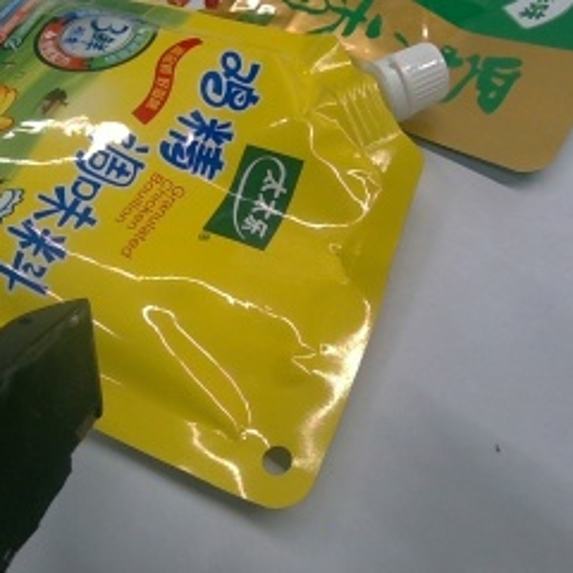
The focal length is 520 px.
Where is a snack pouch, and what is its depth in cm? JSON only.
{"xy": [134, 156], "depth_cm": 15.4}
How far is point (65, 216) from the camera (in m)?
0.144
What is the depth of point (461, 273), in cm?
15.5
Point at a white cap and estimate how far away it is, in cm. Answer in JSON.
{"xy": [411, 72], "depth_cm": 16.3}
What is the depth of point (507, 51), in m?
0.190
